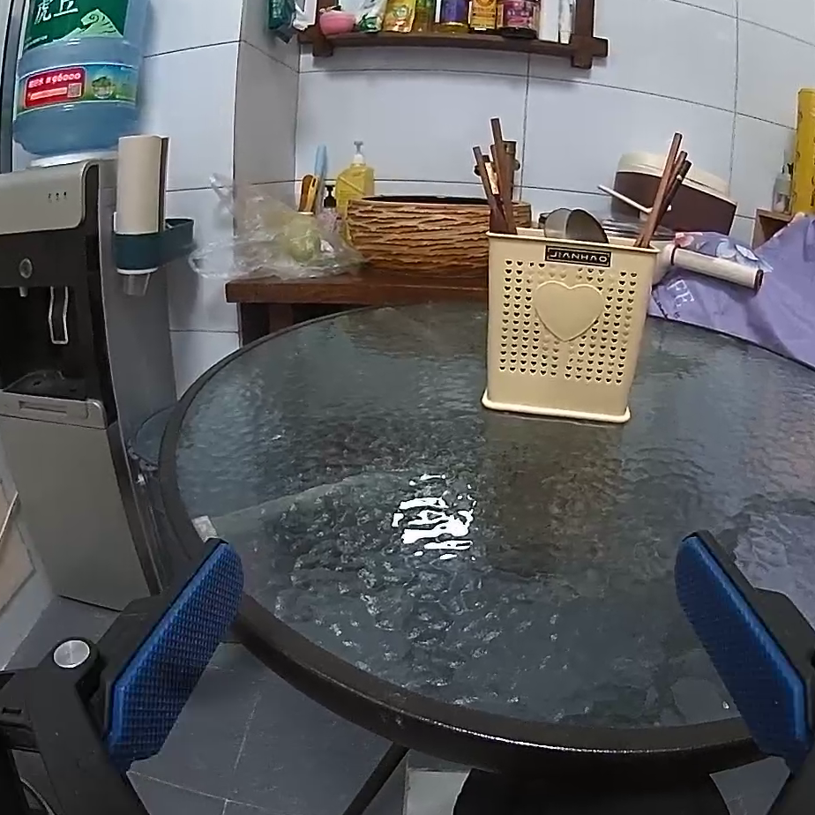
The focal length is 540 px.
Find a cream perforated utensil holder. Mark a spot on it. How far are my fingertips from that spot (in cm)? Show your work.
Where the fingertips would meet: pixel (459, 523), depth ≈ 13.1 cm
Cream perforated utensil holder: pixel (563, 328), depth ≈ 44.4 cm
Forward = object depth - fingertip depth = 44.4 - 13.1 = 31.3 cm
Right of the fingertips ≈ 8.6 cm
Down from the fingertips ≈ -8.0 cm
Distance = sqrt(forward^2 + right^2 + down^2) = sqrt(31.3^2 + 8.6^2 + (-8.0)^2) = 33.4 cm
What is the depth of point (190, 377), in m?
1.09
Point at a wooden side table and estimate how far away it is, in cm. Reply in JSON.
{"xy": [320, 293], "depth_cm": 96.3}
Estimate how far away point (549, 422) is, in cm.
46.7
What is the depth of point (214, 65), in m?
0.85
